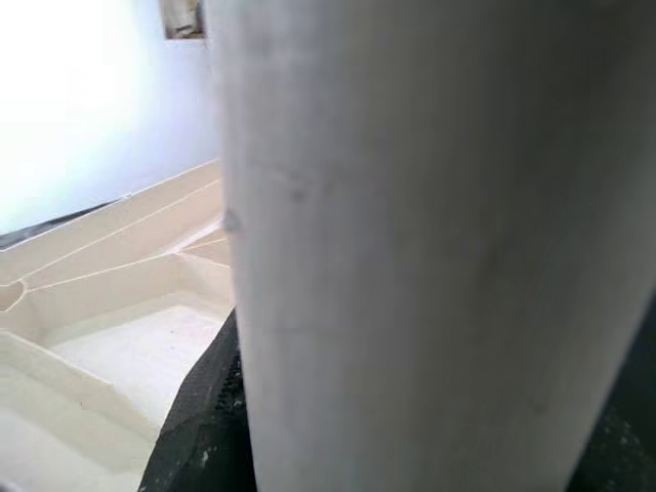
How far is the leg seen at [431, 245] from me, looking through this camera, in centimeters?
It's about 4.9 cm away.
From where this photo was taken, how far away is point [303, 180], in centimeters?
4.9 cm from the camera.
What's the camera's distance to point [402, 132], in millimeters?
44 mm.
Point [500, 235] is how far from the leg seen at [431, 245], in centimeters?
The distance is about 0.8 cm.
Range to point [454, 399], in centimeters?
Roughly 5.8 cm from the viewpoint.
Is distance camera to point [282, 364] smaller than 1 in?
no
